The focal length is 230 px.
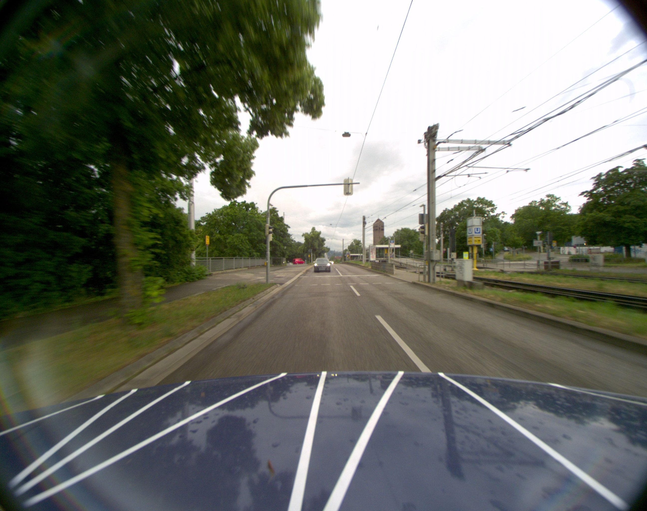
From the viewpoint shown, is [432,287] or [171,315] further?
[432,287]

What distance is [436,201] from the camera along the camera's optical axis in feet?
37.5

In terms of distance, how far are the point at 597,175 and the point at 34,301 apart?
168ft

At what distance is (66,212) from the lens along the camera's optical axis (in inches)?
304

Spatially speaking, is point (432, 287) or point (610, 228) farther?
point (610, 228)

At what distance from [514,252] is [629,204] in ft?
95.5

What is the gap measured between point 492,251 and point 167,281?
6410 cm

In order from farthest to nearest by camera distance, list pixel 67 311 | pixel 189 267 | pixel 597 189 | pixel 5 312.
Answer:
pixel 597 189 > pixel 189 267 > pixel 67 311 > pixel 5 312

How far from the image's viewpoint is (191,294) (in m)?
9.87

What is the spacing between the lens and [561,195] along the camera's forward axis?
73648 mm

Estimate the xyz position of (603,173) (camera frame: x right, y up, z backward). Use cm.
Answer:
(3605, 1097, -2933)

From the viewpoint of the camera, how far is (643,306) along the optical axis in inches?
271

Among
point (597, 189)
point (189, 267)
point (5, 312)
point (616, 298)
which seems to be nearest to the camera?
point (5, 312)

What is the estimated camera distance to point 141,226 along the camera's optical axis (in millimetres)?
4768

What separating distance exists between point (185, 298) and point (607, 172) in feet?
155

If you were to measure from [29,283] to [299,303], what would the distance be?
7569mm

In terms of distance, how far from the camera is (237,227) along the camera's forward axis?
3484cm

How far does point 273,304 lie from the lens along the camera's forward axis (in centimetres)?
821

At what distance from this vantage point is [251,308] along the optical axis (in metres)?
7.34

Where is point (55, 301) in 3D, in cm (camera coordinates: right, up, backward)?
(-794, -128, -670)

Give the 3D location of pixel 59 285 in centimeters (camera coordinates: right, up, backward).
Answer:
(-817, -86, -700)

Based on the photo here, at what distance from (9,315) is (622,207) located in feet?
157

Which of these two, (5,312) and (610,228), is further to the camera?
(610,228)
